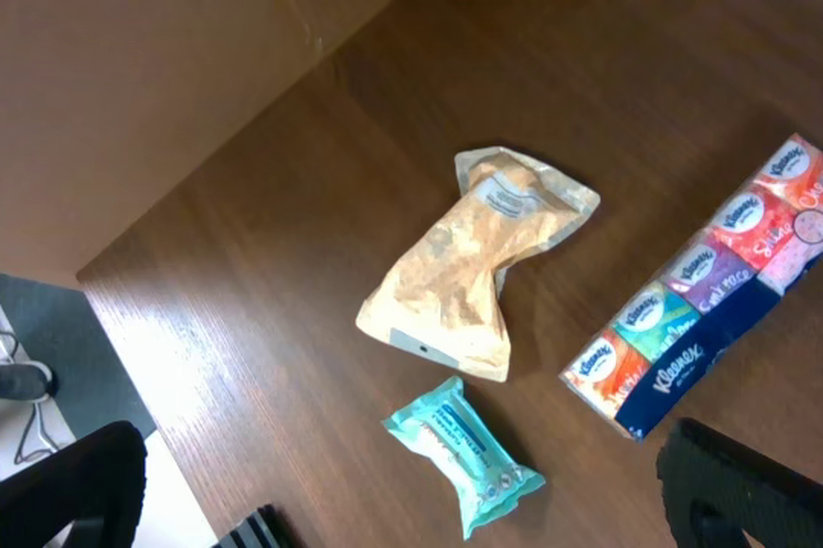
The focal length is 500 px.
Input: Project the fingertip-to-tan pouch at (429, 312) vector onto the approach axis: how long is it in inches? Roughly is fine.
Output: 12 inches from the fingertips.
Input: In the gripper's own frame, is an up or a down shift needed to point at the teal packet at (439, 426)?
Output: It's down.
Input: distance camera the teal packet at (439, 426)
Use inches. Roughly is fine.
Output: It's about 16 inches away.
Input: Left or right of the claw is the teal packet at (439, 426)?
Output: For the teal packet at (439, 426), it's right.
